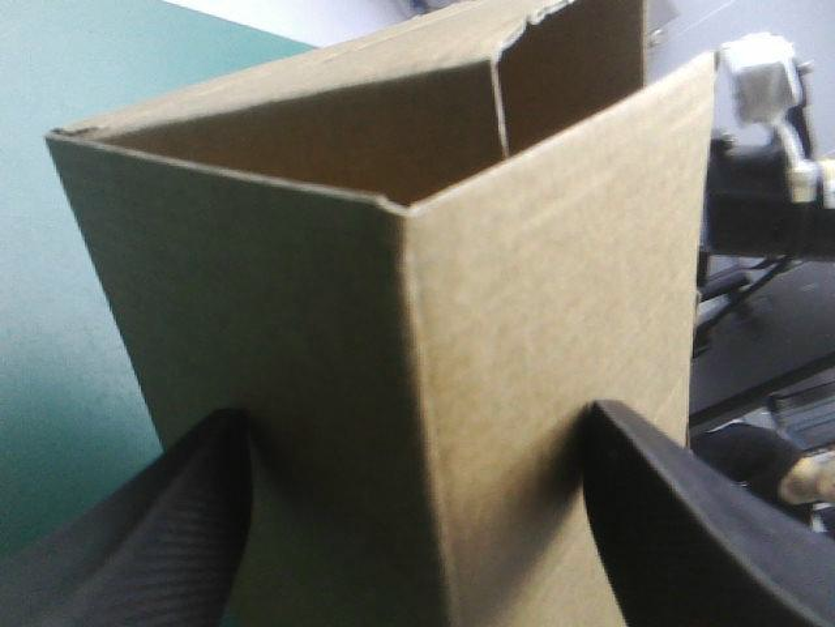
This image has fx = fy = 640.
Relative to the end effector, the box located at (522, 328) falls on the right.
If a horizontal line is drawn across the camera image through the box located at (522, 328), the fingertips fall below it.
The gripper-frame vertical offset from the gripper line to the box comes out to 3 cm up.
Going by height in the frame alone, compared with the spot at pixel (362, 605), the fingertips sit higher.
